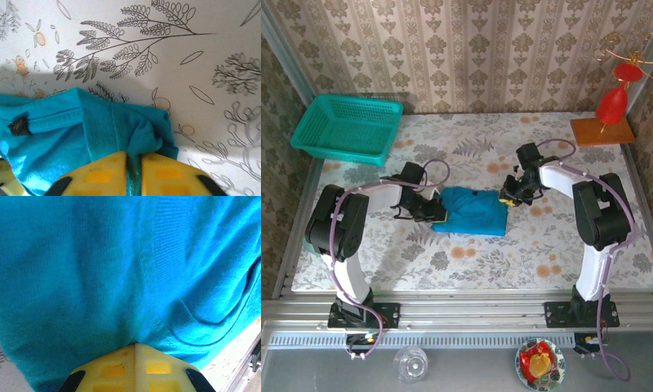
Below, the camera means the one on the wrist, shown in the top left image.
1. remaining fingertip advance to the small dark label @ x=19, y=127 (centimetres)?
3.3 cm from the fingertips.
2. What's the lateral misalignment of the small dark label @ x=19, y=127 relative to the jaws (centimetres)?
From here, 8.9 cm to the left.
